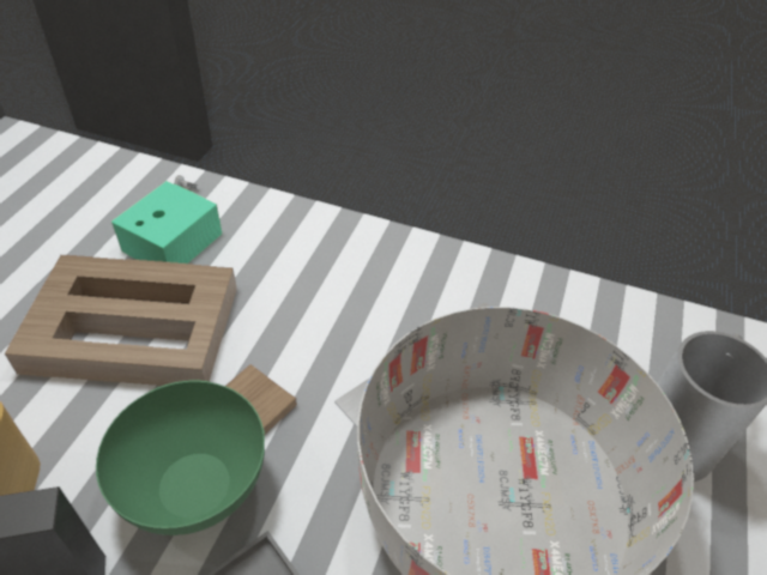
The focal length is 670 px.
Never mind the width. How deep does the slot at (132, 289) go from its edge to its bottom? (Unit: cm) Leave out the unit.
2.7

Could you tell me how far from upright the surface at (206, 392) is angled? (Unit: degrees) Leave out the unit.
11

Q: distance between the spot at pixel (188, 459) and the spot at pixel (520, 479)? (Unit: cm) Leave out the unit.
26.7

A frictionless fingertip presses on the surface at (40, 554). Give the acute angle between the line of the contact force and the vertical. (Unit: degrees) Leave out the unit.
90

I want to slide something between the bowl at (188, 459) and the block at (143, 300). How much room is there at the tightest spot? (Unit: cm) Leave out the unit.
3.8

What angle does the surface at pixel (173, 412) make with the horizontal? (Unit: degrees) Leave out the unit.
63

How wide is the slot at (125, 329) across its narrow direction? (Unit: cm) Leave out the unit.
3.2

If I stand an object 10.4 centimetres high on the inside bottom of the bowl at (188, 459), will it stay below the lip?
Nope

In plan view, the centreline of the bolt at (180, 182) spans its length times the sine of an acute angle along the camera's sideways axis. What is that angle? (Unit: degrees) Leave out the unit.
71

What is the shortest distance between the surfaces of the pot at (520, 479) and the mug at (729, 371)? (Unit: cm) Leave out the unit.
1.4

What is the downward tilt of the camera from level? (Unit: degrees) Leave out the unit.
47

